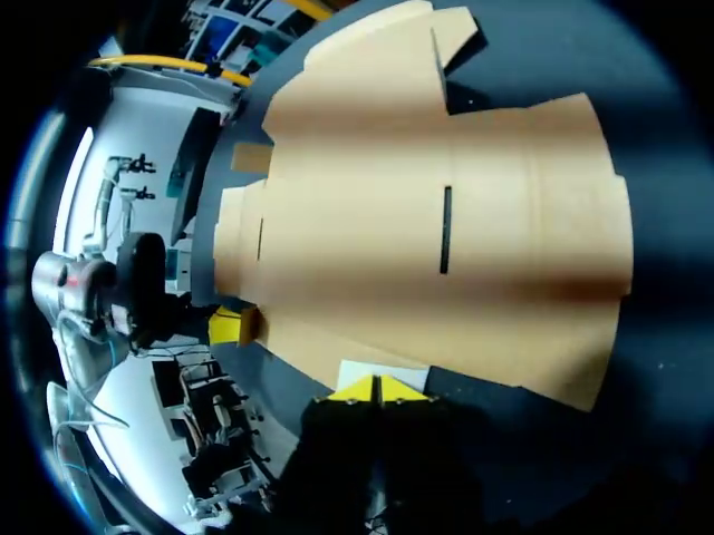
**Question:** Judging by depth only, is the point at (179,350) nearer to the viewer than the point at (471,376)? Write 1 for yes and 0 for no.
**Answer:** 0

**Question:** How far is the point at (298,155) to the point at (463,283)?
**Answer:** 185mm

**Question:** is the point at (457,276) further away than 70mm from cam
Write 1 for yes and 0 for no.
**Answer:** 1

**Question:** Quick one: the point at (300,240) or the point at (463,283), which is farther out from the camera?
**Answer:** the point at (300,240)

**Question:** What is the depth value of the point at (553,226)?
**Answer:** 75mm

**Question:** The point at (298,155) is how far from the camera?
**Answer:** 187mm

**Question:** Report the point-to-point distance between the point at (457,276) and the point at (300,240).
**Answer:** 126mm

